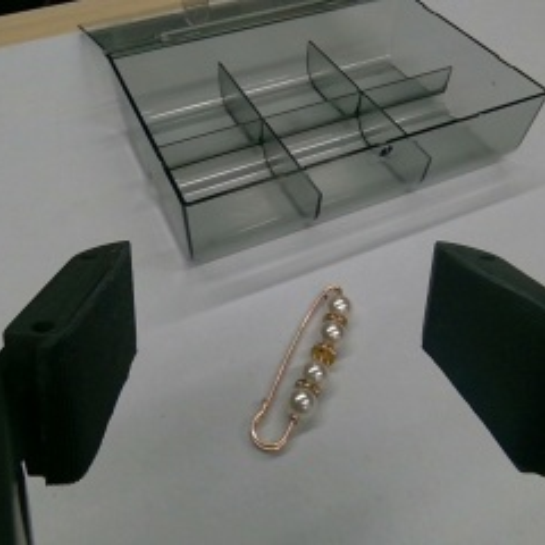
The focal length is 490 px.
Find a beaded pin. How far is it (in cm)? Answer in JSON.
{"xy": [314, 375], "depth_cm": 18.6}
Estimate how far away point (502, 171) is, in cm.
26.4
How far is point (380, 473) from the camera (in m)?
0.172
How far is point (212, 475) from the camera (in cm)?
17.2
